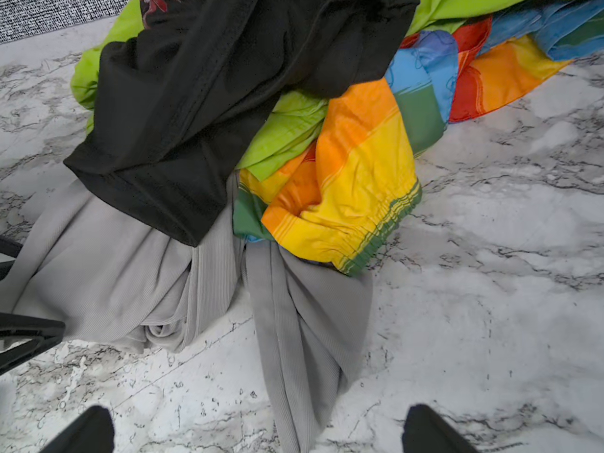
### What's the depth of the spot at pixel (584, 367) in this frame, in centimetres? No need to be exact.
22 centimetres or so.

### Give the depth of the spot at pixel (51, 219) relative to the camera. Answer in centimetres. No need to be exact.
Maybe 21 centimetres.

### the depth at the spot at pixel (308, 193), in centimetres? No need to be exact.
Somewhere near 26 centimetres.

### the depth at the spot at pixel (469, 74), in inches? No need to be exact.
Approximately 12 inches.

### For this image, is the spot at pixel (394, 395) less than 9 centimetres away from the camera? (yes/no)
no

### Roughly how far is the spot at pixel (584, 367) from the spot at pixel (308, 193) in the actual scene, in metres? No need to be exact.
Around 0.20 metres.

